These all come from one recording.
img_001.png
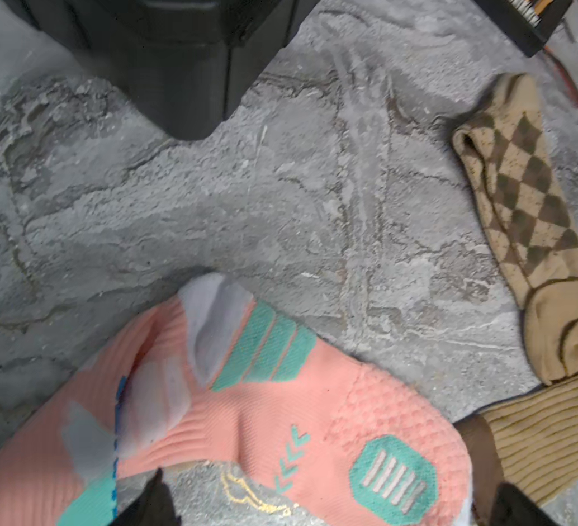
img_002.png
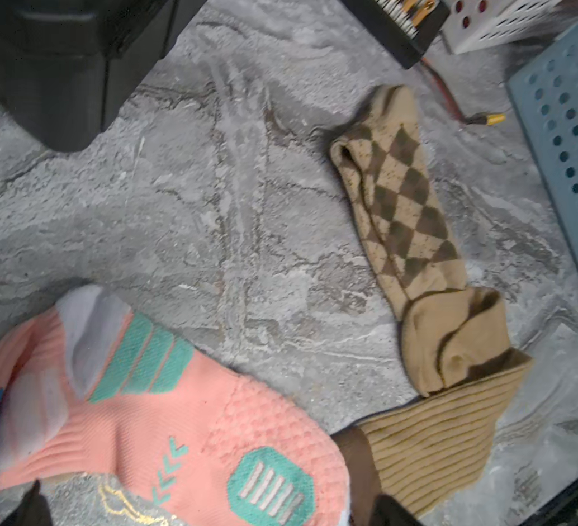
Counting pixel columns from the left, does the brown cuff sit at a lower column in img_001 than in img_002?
no
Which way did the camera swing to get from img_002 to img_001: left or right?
left
